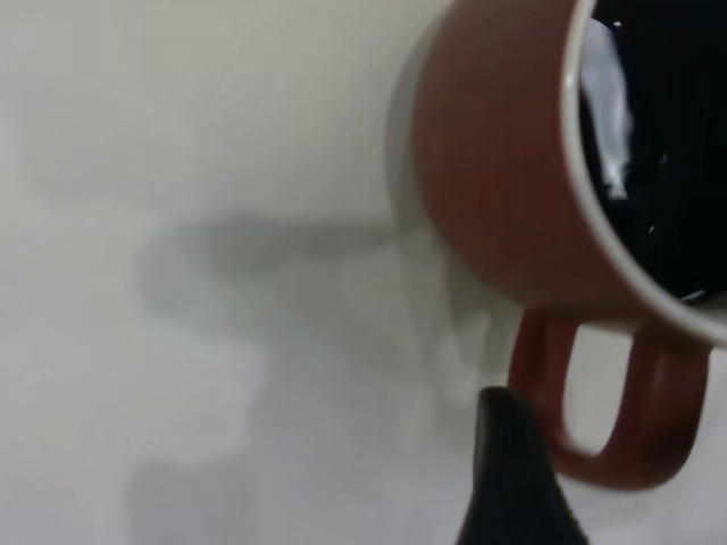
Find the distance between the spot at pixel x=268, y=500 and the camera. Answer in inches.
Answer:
Approx. 8.2 inches.
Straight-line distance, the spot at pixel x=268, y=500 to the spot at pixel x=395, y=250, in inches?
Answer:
Approx. 3.3 inches.
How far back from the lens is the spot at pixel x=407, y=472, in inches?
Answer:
Approx. 8.4 inches.
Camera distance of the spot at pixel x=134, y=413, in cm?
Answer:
Approx. 20.0 centimeters.
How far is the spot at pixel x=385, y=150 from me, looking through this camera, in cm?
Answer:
Approx. 20.1 centimeters.
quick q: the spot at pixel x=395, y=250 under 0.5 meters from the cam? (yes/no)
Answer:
Yes.
